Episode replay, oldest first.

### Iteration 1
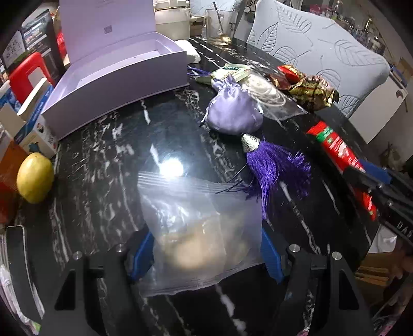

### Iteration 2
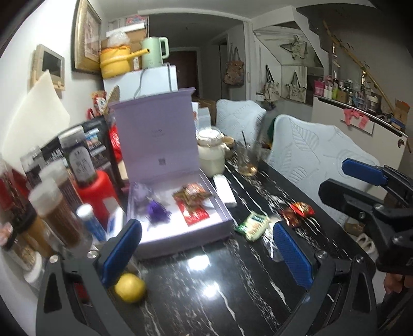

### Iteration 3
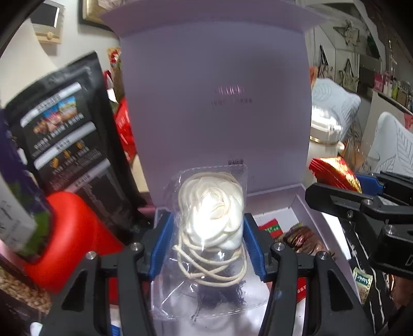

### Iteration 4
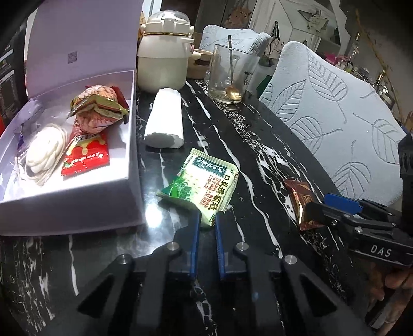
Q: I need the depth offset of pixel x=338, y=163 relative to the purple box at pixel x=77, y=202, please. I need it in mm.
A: Around 162 mm.
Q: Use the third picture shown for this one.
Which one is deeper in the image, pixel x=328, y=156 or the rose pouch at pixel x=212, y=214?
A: Pixel x=328, y=156.
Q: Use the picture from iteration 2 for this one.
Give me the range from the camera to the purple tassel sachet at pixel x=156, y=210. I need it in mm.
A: Around 363 mm.
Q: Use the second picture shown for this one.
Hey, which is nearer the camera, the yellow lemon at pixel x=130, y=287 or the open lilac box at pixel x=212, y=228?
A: The yellow lemon.
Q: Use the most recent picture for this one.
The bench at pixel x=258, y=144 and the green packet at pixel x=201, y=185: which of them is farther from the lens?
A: The bench.
